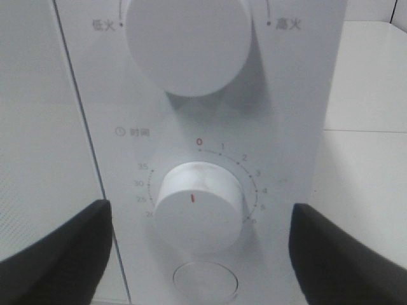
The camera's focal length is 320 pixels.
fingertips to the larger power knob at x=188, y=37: left 0.005 m / up 0.068 m / back 0.010 m
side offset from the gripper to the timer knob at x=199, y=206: left 0.002 m
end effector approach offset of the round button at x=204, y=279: 0.031 m
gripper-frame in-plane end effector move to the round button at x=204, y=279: right 0.001 m / down 0.057 m
